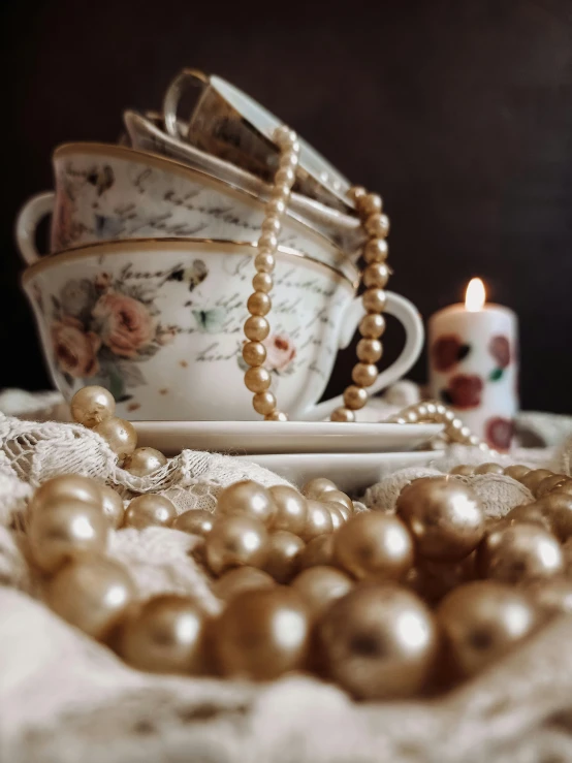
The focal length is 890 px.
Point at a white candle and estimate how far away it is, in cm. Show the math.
Position in the image: (476, 364)
Endpoints: (470, 282), (497, 449)
Apparent size = √((497 − 470)² + (449 − 282)²) = 169 px
True size ≈ 7.7 cm
Depth = focal length × true size / apparent size = 890 × 7.7 / 169 = 40.6 cm
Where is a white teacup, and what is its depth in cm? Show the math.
Position in the image: (196, 328)
Endpoints: (35, 316), (419, 344)
Apparent size = √((419 − 35)² + (344 − 316)²) = 385 px
True size ≈ 13.8 cm
Depth = focal length × true size / apparent size = 890 × 13.8 / 385 = 31.9 cm
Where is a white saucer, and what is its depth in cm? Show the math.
Position in the image: (281, 437)
Endpoints: (138, 437), (436, 434)
Apparent size = √((436 − 138)² + (437 − 434)²) = 298 px
True size ≈ 8.9 cm
Depth = focal length × true size / apparent size = 890 × 8.9 / 298 = 26.6 cm
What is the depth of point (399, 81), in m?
0.514
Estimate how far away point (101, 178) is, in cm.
32.6
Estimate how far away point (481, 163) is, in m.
0.516
